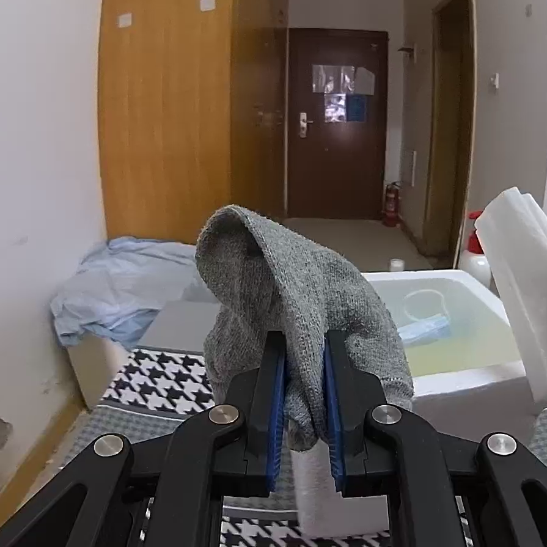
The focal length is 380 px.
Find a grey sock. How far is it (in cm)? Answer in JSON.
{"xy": [271, 277], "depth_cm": 12.6}
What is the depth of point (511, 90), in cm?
149.8
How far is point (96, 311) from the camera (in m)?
1.074
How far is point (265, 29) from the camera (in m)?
2.091
